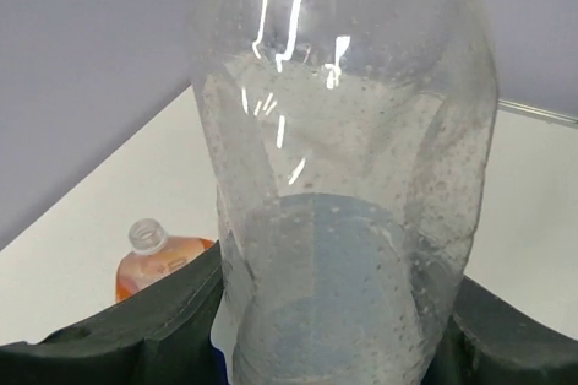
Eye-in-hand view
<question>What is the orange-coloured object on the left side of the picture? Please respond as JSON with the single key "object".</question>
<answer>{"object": "bottle"}</answer>
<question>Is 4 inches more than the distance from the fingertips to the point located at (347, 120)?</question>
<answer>yep</answer>
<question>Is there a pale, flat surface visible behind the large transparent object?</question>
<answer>Yes, there is.</answer>
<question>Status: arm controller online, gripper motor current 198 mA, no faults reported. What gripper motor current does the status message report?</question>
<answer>The reported gripper motor current is 198 mA.</answer>
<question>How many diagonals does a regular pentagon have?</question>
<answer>A regular pentagon has five diagonals.</answer>
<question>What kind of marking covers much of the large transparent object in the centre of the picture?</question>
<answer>It is covered with many small speckles or spots.</answer>
